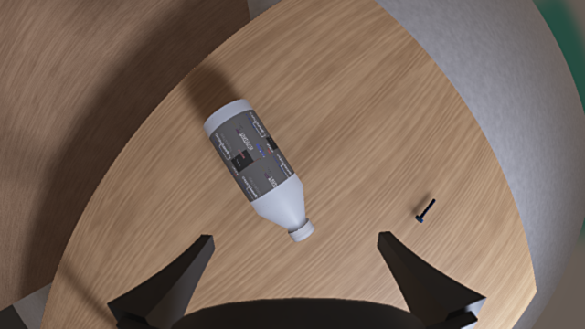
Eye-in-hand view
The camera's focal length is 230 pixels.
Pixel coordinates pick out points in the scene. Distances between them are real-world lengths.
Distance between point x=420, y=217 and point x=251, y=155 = 26 centimeters
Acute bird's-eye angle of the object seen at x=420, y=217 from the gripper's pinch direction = 44 deg
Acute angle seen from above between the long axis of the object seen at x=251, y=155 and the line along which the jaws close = 58 deg
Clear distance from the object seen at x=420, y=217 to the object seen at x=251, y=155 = 16 centimeters
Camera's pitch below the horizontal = 87 deg
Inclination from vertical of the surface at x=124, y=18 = 0 deg
